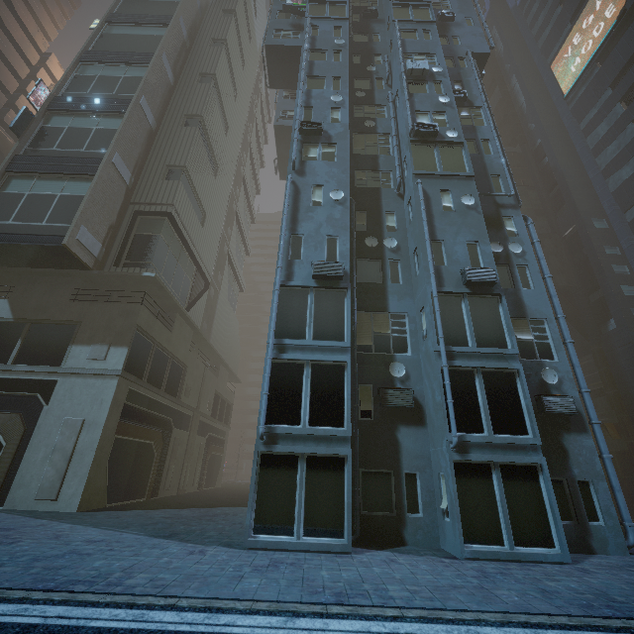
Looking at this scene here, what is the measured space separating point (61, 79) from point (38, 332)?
18729 mm

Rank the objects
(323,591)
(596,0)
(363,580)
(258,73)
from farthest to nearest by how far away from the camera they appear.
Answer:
(258,73)
(596,0)
(363,580)
(323,591)

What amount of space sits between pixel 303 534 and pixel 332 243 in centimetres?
1050

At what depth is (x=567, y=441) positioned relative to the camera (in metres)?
11.5

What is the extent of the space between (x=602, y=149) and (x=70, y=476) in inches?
1833

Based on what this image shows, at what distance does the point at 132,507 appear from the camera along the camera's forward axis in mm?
15906

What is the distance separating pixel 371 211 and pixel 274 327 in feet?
28.6

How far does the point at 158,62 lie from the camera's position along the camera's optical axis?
24453 mm

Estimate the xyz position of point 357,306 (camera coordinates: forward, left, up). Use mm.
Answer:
(13836, -1751, 454)

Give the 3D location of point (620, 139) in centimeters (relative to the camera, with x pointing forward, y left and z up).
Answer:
(2775, -2658, 1557)

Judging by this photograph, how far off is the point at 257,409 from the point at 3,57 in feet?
216

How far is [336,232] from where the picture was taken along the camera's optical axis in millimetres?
13711

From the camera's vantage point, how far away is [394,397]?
11.8 metres

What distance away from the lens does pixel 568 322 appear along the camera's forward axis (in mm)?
26734

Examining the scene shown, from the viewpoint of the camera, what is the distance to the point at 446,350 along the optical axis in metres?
11.3

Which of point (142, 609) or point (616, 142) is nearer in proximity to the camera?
point (142, 609)

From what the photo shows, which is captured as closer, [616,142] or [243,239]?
[616,142]

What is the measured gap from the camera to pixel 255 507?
9.31 metres

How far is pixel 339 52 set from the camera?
20.2 meters

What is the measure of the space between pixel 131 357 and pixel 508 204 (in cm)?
2195

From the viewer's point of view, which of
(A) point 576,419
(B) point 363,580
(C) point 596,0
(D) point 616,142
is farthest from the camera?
(C) point 596,0

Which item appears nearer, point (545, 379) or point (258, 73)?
point (545, 379)

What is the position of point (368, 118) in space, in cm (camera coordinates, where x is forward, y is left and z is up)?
(1956, -315, 1226)
